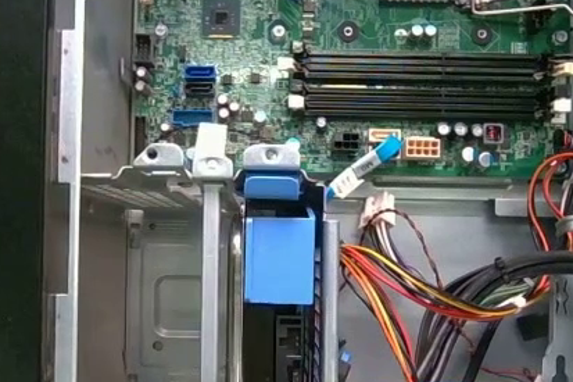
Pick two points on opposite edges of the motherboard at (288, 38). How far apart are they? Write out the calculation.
Real size: about 24.2 cm
Edges: (135, 38), (569, 38)
Size in pixels = 569 - 135 = 434 px
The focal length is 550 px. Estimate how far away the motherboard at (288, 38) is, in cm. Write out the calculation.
Depth = focal length * real size / size in pixels = 550 * 24.2 / 434 = 30.7 cm
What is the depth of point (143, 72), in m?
0.298
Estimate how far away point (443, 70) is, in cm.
30.2
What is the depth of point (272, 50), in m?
0.309
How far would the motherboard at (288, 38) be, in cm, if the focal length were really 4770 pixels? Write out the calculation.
Depth = focal length * real size / size in pixels = 4770 * 24.2 / 434 = 266.0 cm
